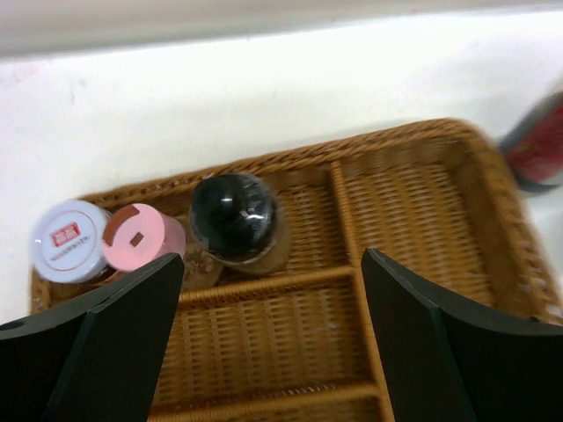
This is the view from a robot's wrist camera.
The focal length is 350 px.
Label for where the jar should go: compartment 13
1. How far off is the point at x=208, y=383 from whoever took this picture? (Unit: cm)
The point at x=208, y=383 has a depth from the camera of 29.8 centimetres.
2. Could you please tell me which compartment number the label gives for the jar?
Compartment 13.
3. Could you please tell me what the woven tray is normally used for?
It is normally used for holding and organising small items.
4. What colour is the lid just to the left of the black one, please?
That lid is pink.
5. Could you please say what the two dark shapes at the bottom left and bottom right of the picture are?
They are the fingers of the gripper.
